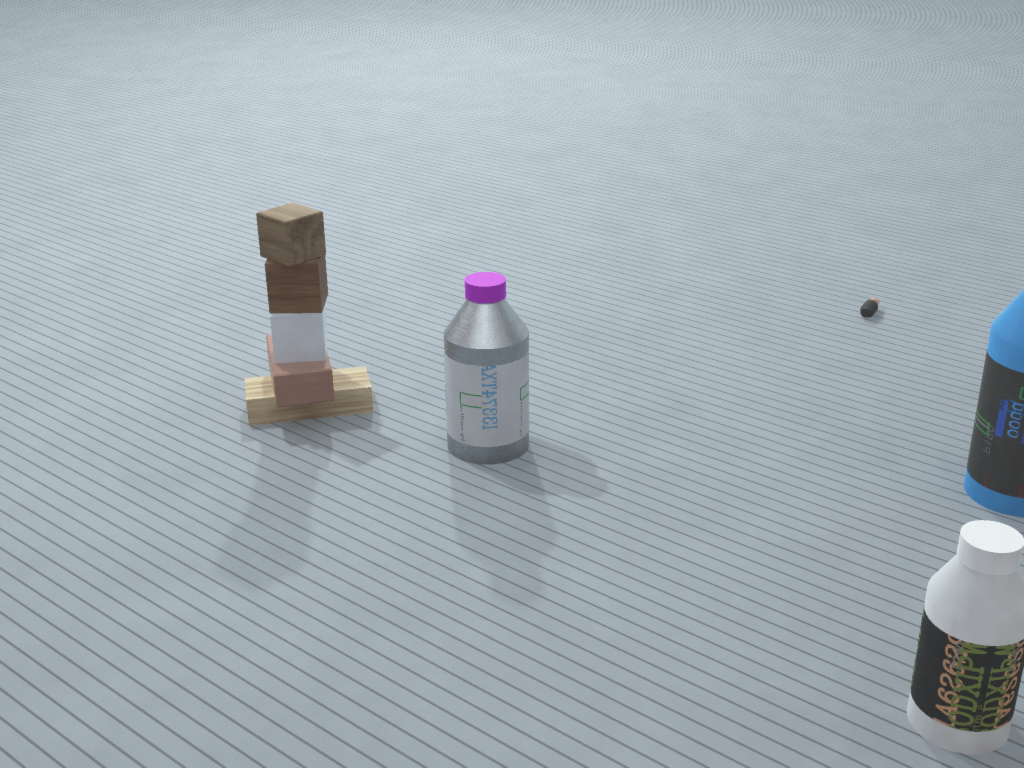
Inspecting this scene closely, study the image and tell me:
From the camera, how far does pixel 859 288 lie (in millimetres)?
1240

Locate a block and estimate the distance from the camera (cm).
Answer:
(344,403), 99.1 cm

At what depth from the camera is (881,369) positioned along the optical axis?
3.498 feet

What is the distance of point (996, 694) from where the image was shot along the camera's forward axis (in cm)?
62.4

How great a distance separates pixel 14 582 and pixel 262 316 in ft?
1.47

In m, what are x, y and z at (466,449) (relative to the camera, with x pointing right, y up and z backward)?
(-0.034, -0.049, -0.920)

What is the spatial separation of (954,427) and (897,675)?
1.073 feet

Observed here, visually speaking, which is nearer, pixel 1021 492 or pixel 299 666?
pixel 299 666

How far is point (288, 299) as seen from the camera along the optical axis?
37.29 inches

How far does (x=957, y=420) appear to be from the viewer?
0.98 m

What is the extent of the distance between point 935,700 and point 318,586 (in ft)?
1.22

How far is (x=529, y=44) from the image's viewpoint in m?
2.46

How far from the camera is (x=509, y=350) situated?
2.906 feet

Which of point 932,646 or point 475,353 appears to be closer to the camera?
point 932,646

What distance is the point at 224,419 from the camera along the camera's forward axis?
0.99 metres

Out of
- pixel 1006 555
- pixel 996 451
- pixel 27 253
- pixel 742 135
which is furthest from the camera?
pixel 742 135

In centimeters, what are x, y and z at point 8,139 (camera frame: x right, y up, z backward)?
(-73.7, 35.8, -180.8)

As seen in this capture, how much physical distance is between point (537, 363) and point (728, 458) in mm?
223
